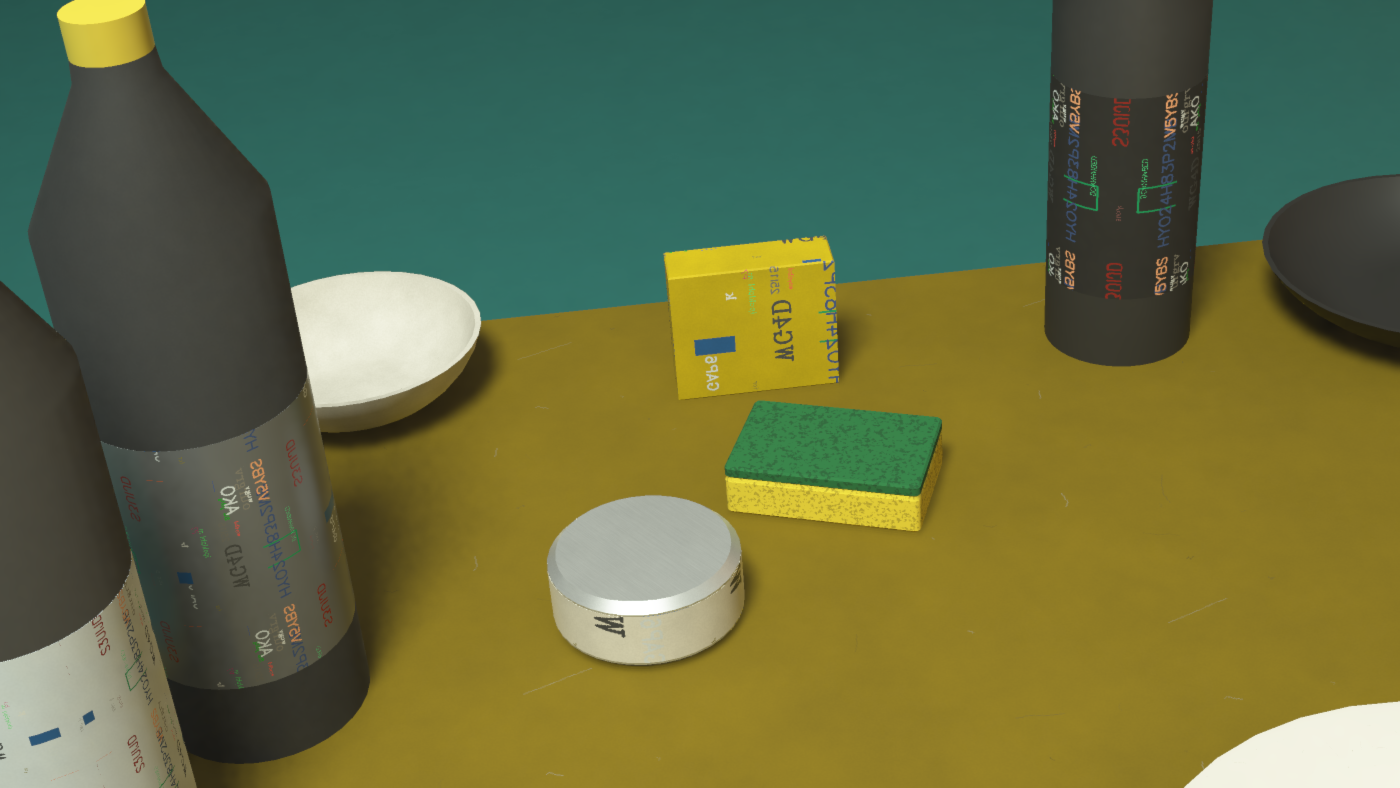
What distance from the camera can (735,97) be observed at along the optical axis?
284.2 cm

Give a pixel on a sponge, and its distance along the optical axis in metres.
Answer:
(835,465), 0.923 metres

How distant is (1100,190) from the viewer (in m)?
0.98

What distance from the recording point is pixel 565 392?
3.429 ft

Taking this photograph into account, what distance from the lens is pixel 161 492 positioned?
0.75 metres

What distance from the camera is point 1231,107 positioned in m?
2.70

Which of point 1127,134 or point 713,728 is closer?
point 713,728

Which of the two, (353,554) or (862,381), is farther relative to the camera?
(862,381)

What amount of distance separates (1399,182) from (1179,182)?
20.5 centimetres

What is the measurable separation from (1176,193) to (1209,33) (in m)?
0.08

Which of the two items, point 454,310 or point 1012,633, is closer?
point 1012,633

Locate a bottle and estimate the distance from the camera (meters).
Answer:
(198,397), 0.726 meters

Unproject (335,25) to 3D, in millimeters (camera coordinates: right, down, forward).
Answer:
(-585, -591, 3192)

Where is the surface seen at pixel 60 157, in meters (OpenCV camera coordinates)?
(-0.225, -0.083, 0.701)

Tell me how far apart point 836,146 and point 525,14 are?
72.8 centimetres

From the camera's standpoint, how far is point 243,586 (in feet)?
2.53

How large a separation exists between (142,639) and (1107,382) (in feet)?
1.73

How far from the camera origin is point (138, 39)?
27.07 inches

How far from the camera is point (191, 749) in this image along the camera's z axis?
0.82m
